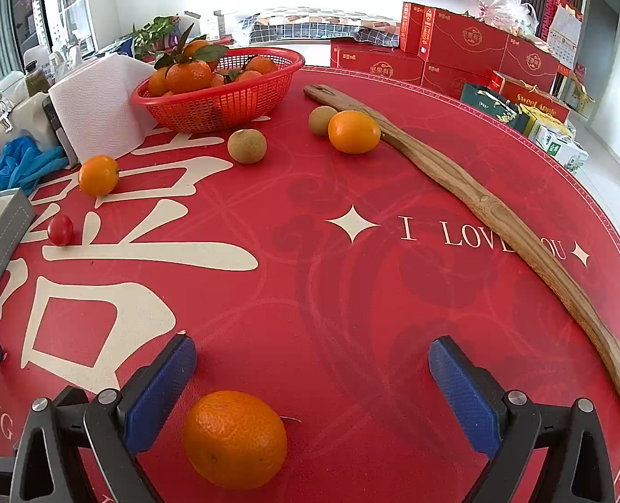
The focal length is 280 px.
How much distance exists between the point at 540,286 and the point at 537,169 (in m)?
0.166

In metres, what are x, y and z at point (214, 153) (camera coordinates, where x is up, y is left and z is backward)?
(0.077, 0.075, -0.203)

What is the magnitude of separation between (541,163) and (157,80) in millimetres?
412

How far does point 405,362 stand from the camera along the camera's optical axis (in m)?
0.109

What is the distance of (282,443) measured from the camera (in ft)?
0.243

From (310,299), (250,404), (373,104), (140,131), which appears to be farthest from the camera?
(373,104)

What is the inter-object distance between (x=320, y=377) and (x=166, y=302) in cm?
8.3

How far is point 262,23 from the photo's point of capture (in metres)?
1.045

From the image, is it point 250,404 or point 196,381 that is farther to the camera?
point 196,381

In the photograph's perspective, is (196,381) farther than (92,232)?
No

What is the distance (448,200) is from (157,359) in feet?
0.614

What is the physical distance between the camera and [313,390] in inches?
4.03

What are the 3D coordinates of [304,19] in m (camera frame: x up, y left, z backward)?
(1.160, 0.028, -1.043)

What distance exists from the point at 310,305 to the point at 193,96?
0.168m

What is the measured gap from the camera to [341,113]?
182 millimetres

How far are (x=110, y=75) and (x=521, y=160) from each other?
15.83 inches

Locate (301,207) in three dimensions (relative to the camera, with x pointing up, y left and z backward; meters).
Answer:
(0.026, 0.005, -0.164)

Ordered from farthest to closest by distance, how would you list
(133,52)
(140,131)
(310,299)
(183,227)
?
(133,52)
(140,131)
(183,227)
(310,299)

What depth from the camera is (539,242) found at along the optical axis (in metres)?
0.139

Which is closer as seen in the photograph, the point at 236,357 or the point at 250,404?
the point at 250,404

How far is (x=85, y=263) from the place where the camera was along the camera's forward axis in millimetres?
139

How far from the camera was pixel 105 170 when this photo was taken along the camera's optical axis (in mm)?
163

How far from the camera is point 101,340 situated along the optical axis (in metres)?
0.110
